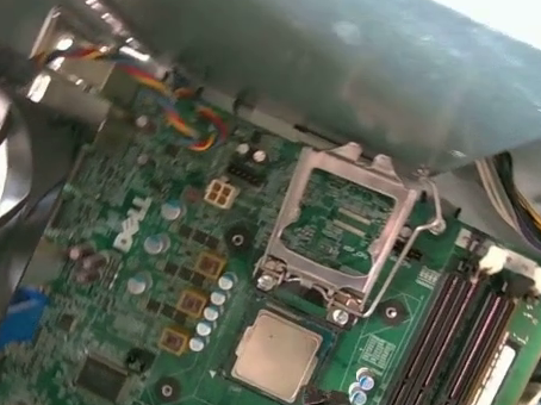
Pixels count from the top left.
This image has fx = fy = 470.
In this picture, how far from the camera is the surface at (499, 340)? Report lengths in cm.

19.2

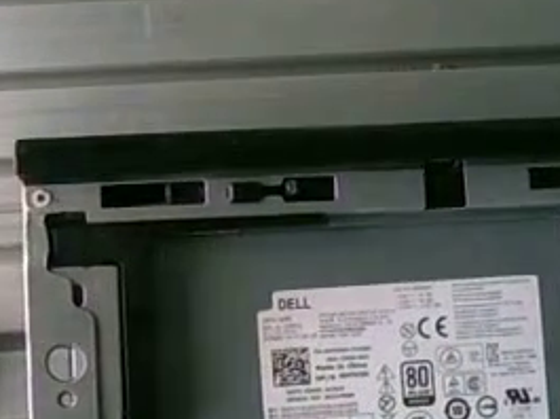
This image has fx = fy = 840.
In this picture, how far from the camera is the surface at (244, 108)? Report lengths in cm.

39.5

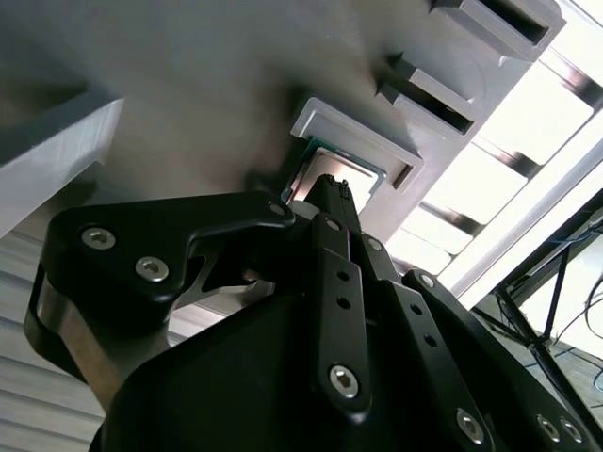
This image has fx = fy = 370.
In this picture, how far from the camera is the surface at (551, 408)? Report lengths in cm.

8.3

